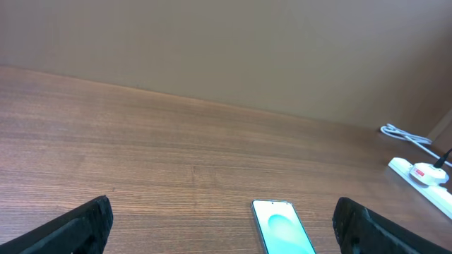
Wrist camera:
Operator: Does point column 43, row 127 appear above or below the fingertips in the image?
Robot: above
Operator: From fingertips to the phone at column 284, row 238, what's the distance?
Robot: 0.248 metres
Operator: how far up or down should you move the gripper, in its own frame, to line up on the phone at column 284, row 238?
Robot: down 0.193 metres
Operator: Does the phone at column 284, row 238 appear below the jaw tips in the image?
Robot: yes
